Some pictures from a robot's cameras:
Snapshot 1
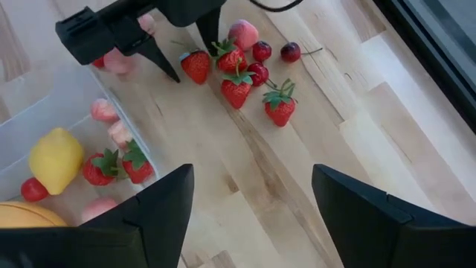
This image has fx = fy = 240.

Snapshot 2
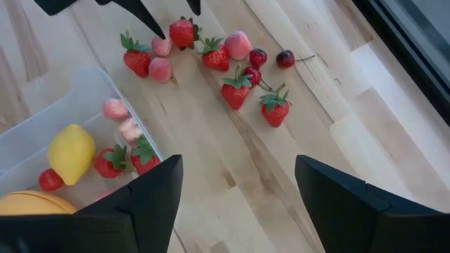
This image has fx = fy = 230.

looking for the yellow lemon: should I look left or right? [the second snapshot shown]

left

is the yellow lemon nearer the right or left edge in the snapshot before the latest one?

left

